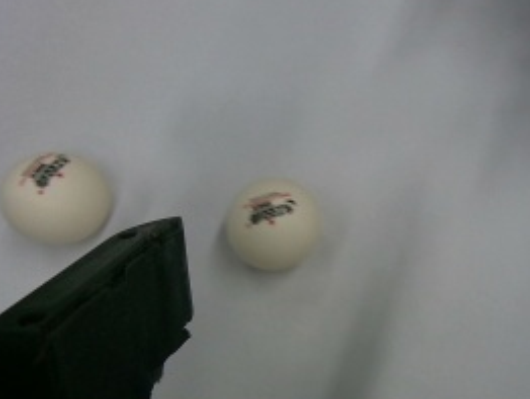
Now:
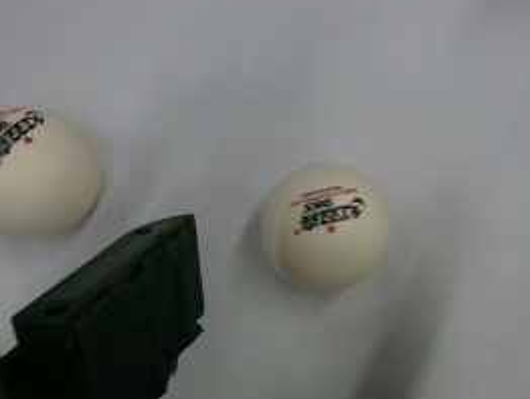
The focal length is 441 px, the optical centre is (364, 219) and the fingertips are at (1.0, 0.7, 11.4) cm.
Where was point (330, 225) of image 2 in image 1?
[270, 220]
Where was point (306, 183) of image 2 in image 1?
[254, 191]
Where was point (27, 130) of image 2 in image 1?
[58, 168]
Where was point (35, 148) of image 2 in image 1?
[64, 181]
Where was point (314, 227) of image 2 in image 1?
[259, 222]
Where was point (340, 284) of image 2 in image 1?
[285, 265]
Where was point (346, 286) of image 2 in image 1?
[292, 268]
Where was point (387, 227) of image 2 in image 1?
[317, 221]
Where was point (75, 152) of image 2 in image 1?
[92, 182]
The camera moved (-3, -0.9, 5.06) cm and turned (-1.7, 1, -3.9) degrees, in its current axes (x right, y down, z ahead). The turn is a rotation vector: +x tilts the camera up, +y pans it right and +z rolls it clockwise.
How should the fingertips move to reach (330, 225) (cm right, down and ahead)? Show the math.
Same point in image 1: (270, 220)
Lens distortion: small
With the camera's turn undone = (270, 220) rotated by (1.7, -1, 3.9) degrees = (262, 200)
Shift in x = 262 - 330 = -68 px
Pixels from centre = 262 - 364 = -102 px
Depth = (focal length × move right - pixels from centre × move ahead) / shift = (441 × (-3) - (-102) × 5.06) / (-68) = (-1323 - (-516.12)) / (-68) = -806.88 / (-68) = 11.9 cm
Right of the camera = (x - centre x) × depth / focal length = (330 - 364) × 11.9 / 441 = -0.9 cm
Down from the camera = (y - centre y) × depth / focal length = (225 - 219) × 11.9 / 441 = 0.2 cm
From the fingertips = (right, down, depth) - fingertips = (-0.9, 0.2, 11.9) - (1.0, 0.7, 11.4) = (-1.9, -0.5, 0.5) cm
Between the fingers? maybe
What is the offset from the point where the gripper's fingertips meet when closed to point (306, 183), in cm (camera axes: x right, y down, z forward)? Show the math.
Same point in image 1: (254, 191)
Lens distortion: small
With the camera's turn undone = (254, 191) rotated by (1.7, -1, 3.9) degrees = (248, 170)
Shift in x = 248 - 306 = -58 px
Pixels from centre = 248 - 364 = -116 px
Depth = (focal length × move right - pixels from centre × move ahead) / shift = (441 × (-3) - (-116) × 5.06) / (-58) = (-1323 - (-586.96)) / (-58) = -736.04 / (-58) = 12.7 cm
Right of the camera = (x - centre x) × depth / focal length = (306 - 364) × 12.7 / 441 = -1.7 cm
Down from the camera = (y - centre y) × depth / focal length = (183 - 219) × 12.7 / 441 = -1.0 cm
From the fingertips = (right, down, depth) - fingertips = (-1.7, -1.0, 12.7) - (1.0, 0.7, 11.4) = (-2.7, -1.7, 1.3) cm
Between the fingers? no
